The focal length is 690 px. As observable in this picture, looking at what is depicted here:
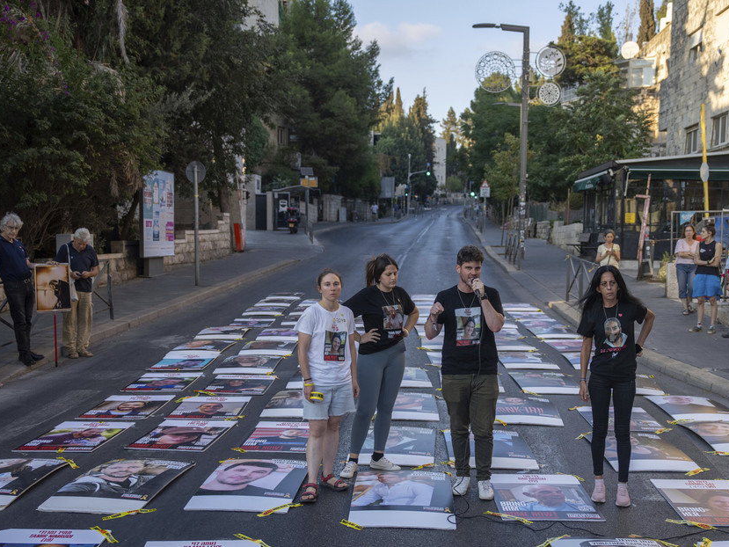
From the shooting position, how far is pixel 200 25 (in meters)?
20.7

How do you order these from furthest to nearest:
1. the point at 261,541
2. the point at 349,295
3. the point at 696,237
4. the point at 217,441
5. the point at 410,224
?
the point at 410,224
the point at 349,295
the point at 696,237
the point at 217,441
the point at 261,541

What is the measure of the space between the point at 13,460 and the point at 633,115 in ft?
94.8

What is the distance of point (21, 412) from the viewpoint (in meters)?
7.19

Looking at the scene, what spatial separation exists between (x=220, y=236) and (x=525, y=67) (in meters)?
12.4

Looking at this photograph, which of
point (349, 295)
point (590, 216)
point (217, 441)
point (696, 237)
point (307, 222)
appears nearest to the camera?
point (217, 441)

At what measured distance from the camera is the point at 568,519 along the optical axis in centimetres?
451

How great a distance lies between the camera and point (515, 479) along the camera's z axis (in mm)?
5196

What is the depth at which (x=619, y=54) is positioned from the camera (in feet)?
166

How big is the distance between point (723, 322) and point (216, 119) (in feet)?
54.0

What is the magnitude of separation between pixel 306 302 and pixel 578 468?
32.7 ft

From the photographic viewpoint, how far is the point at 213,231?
24750 mm

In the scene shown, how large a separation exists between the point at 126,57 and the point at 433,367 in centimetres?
1244

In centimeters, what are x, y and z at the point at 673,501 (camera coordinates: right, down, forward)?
(217, 160, 478)

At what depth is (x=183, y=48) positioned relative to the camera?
20478 mm

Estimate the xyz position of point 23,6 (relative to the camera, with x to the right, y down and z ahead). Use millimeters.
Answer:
(-6752, -5290, 14086)

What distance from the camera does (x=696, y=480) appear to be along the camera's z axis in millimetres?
5172

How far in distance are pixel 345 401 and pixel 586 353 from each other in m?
1.80

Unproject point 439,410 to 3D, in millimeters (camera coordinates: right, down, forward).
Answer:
(777, 1420, 7179)

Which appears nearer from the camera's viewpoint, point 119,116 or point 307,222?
point 119,116

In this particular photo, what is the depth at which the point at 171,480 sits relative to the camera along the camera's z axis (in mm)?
5151

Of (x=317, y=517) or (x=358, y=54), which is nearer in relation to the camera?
(x=317, y=517)

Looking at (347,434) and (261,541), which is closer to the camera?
(261,541)
